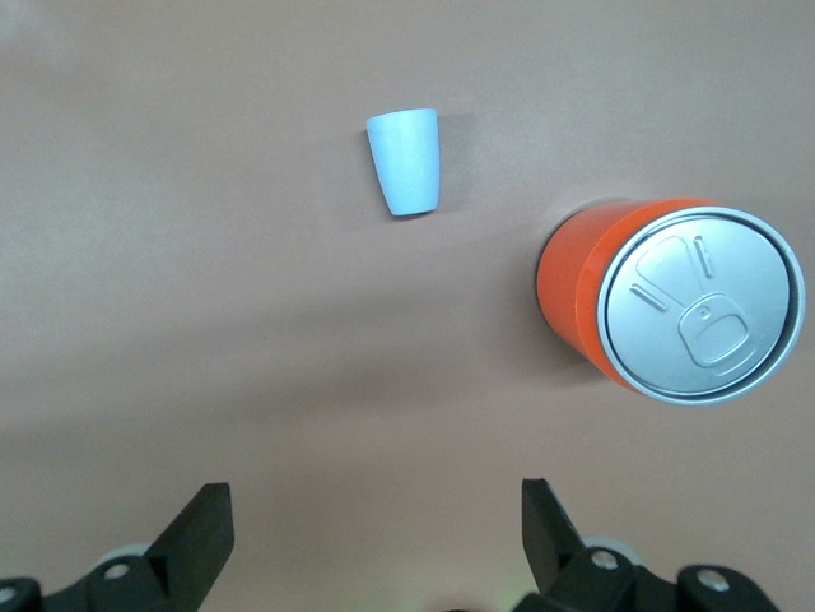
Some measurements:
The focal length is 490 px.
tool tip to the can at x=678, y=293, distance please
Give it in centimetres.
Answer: approx. 33.1 cm
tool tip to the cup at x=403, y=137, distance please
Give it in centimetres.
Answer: approx. 42.1 cm
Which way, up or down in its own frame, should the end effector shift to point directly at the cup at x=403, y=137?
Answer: up
